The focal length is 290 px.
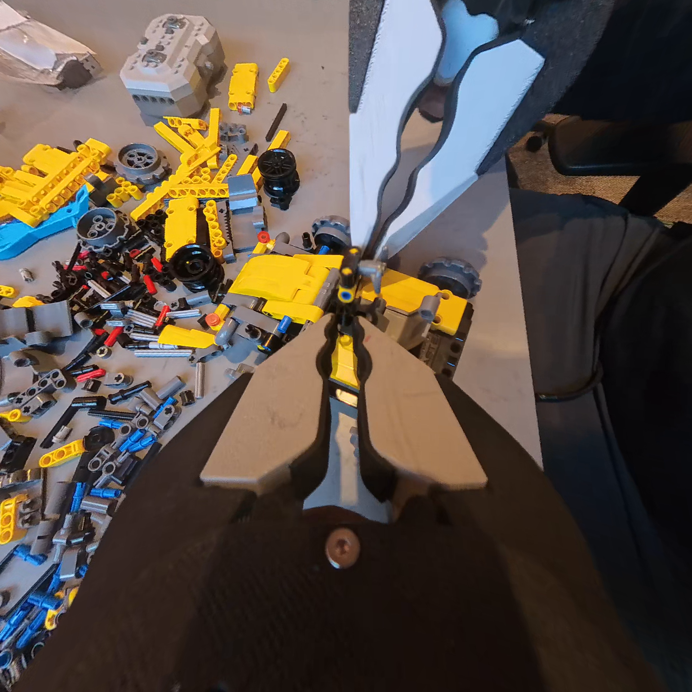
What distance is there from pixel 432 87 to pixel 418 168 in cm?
5.9

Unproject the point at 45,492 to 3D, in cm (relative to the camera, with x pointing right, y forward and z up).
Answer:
(-17.9, 17.3, -8.7)

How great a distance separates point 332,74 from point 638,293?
0.356 metres

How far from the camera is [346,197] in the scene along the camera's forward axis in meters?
0.242

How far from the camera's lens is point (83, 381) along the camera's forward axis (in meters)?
0.192

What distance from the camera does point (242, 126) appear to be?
25.7 cm

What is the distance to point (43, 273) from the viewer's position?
0.224 m

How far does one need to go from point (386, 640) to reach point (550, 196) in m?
0.455

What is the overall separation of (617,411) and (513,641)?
295mm

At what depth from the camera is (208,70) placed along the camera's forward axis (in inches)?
10.71

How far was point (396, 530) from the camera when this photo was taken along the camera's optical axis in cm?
5.2

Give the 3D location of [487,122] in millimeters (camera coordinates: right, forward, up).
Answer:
(57, 117, 90)

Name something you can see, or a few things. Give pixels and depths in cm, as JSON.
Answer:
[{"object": "grey motor block", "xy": [172, 63], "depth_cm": 24.9}, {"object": "table", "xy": [487, 232], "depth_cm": 22.7}, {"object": "grey connector", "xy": [371, 267], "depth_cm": 13.6}]

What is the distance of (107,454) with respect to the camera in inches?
6.85

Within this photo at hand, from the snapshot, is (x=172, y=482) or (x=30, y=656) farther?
(x=30, y=656)

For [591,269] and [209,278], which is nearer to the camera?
[209,278]

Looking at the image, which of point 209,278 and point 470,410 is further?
point 209,278

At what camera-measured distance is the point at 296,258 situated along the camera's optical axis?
0.541 ft
